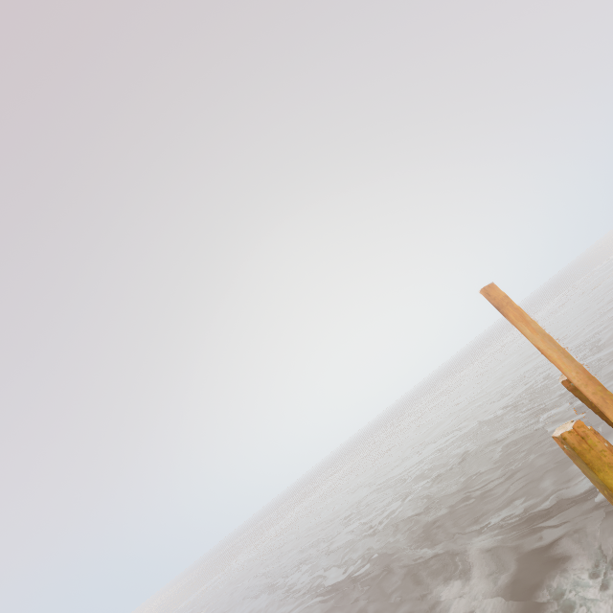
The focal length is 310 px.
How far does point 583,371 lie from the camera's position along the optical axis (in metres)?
5.07

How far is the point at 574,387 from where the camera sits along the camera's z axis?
8.12 m

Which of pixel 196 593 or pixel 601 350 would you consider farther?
pixel 196 593

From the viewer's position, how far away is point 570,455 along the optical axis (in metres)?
4.73

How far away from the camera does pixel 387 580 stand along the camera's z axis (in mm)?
13266

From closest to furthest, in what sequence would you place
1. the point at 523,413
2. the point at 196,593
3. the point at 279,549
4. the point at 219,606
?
the point at 523,413 → the point at 219,606 → the point at 279,549 → the point at 196,593

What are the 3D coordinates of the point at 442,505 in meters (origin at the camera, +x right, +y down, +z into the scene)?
(7.19, 10.54, 16.25)

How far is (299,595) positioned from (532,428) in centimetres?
1755

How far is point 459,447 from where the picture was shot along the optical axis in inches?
923

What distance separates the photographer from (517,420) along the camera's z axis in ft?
64.1

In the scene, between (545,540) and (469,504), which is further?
(469,504)

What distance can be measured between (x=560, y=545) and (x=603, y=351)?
1709cm

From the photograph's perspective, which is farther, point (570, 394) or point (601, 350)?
point (601, 350)

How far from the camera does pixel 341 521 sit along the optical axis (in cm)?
2944

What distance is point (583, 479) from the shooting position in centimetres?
1009

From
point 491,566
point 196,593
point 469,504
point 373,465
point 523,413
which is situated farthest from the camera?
point 196,593

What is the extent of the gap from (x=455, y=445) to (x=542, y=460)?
1270cm

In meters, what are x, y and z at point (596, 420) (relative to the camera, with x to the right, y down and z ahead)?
(12.16, 4.76, 12.86)

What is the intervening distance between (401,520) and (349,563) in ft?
13.2

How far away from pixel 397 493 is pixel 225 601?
88.5ft

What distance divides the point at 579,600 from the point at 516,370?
33029mm

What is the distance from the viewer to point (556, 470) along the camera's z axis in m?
11.6

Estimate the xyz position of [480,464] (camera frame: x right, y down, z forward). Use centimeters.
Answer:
(996, 903, 1756)
